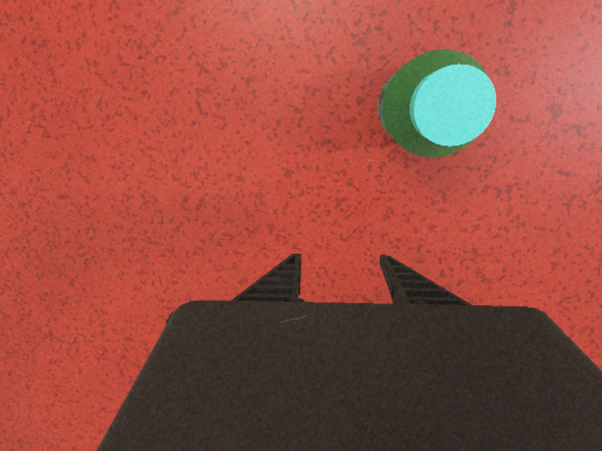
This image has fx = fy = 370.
**Question:** Which has more distance from the camera: the point at (547, 444) or the point at (434, 175)?
**Answer:** That's the point at (434, 175).

**Question:** Which has more distance from the camera: the bottle at (436, 103) or the point at (57, 282)?
**Answer:** That's the point at (57, 282).

**Question:** How far from the camera would you say the point at (570, 231) is, in millimetres?
**Answer:** Maybe 252 mm.

